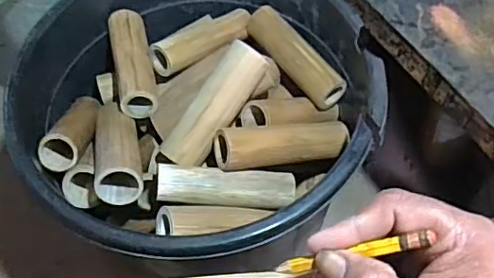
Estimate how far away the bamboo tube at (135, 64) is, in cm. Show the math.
Edge pixels: (125, 9), (140, 120)
True span parallel to the image plane ≈ 16.4 cm
Span in the image = √((140 − 125)² + (120 − 9)²) = 112 px
Focal length ≈ 530 px
Distance = focal length × true span / span in the image = 530 × 16.4 / 112 = 77.6 cm
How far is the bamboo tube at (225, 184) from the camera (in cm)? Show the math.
Edge pixels: (155, 183), (296, 192)
True span parallel to the image plane ≈ 18.2 cm
Span in the image = √((296 − 155)² + (192 − 183)²) = 141 px
Distance = focal length × true span / span in the image = 530 × 18.2 / 141 = 68.4 cm
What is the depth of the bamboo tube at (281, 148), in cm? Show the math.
Edge pixels: (214, 150), (348, 141)
True span parallel to the image plane ≈ 17.8 cm
Span in the image = √((348 − 214)² + (150 − 141)²) = 134 px
Distance = focal length × true span / span in the image = 530 × 17.8 / 134 = 70.4 cm
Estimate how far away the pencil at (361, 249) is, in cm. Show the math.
Edge pixels: (277, 269), (433, 238)
True span parallel to the image plane ≈ 7.8 cm
Span in the image = √((433 − 277)² + (269 − 238)²) = 159 px
Distance = focal length × true span / span in the image = 530 × 7.8 / 159 = 26.0 cm
